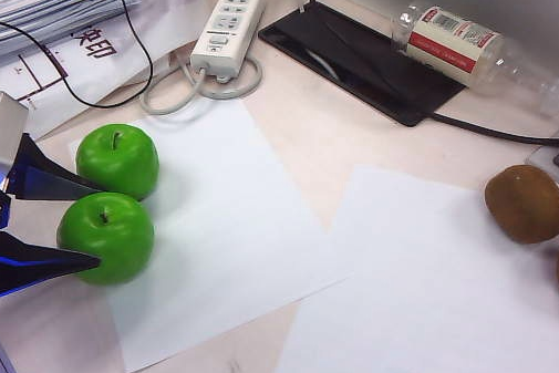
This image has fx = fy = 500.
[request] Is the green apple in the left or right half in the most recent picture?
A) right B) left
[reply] B
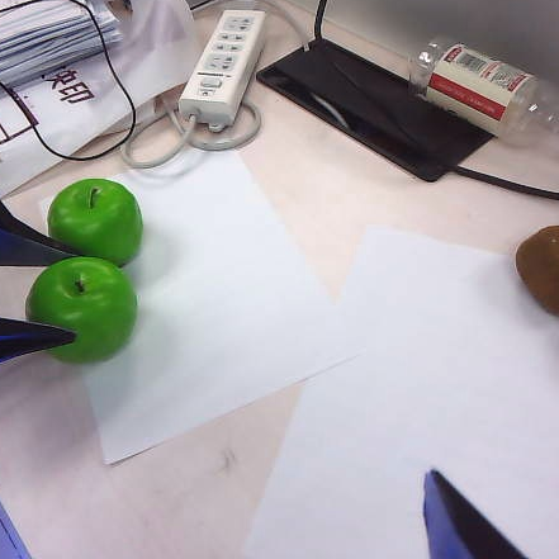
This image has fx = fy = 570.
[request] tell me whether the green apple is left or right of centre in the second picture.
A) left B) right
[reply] A
